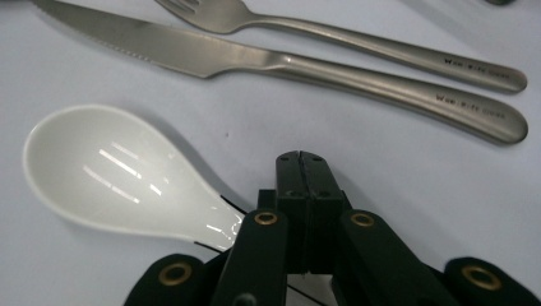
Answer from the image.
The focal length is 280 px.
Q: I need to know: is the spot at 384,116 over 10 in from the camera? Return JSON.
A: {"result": false}
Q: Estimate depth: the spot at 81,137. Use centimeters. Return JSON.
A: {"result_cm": 9.5}
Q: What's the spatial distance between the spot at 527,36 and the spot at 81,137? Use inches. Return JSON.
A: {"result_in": 8.0}
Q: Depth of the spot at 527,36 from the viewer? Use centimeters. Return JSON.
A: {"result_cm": 13.7}
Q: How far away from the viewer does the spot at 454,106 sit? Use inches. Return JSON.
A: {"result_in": 4.8}
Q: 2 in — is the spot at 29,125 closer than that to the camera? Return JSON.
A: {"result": false}
